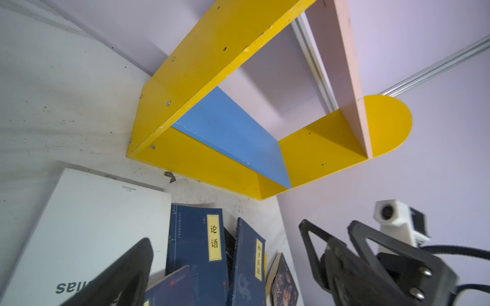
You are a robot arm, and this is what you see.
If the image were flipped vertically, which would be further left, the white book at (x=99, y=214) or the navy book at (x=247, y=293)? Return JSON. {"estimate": "the white book"}
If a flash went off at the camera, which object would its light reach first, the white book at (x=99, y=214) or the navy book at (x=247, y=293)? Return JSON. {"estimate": "the white book"}
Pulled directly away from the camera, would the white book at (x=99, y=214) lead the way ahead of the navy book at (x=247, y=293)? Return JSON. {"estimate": "no"}
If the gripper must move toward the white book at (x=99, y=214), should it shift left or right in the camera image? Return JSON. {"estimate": "left"}
